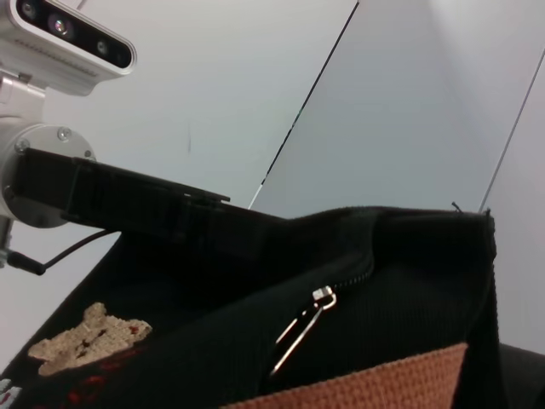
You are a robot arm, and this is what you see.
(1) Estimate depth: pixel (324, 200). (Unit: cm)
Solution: Approximately 82 centimetres
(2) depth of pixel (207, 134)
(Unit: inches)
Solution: Approximately 33 inches
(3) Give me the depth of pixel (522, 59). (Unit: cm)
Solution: Approximately 75 centimetres
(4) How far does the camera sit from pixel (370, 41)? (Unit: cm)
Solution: Approximately 96 centimetres
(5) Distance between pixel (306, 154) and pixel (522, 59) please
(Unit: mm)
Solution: Approximately 357 millimetres
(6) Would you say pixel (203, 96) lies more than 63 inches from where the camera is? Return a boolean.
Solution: False
